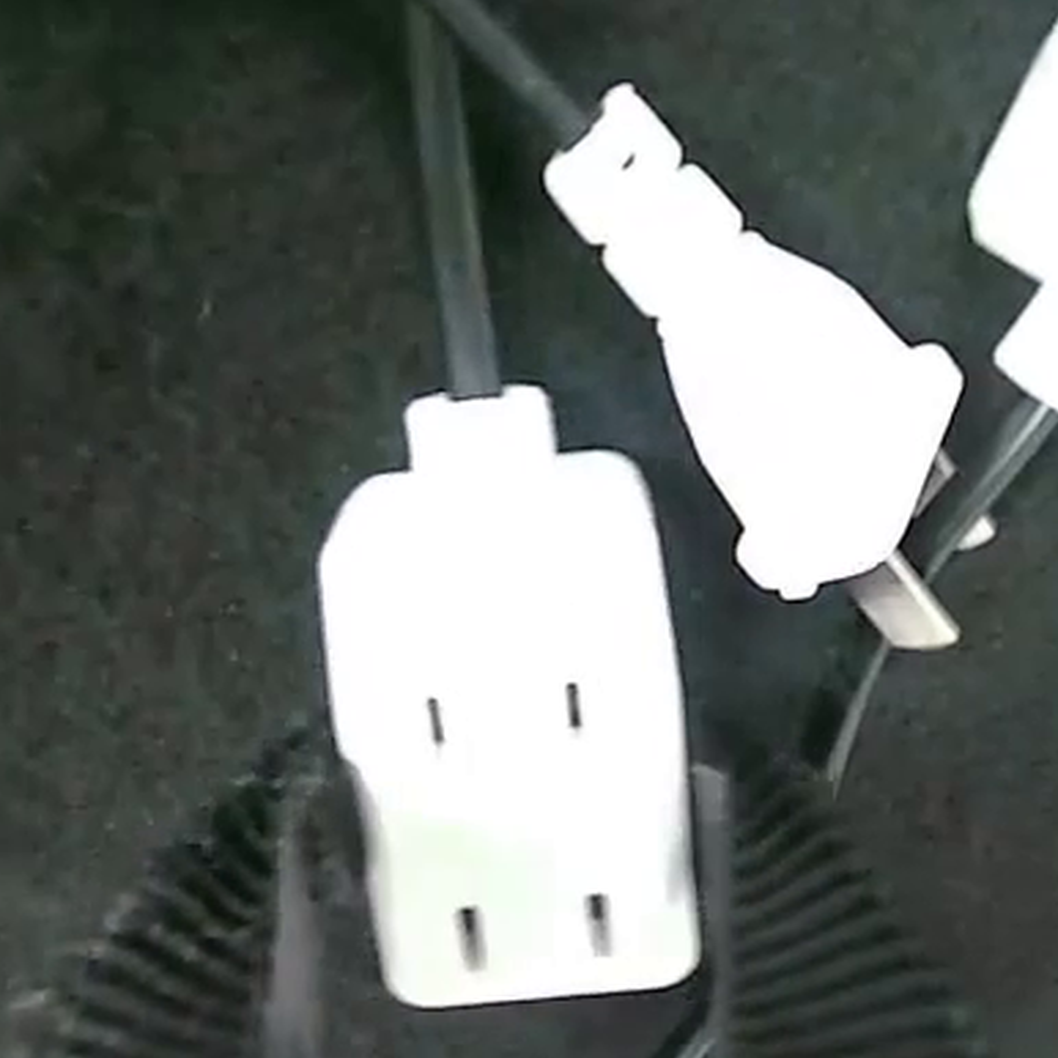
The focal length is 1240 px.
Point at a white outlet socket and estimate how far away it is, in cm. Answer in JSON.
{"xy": [502, 744], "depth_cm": 10.4}
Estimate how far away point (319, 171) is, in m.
0.105
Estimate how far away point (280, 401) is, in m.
0.113
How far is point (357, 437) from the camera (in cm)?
11.5
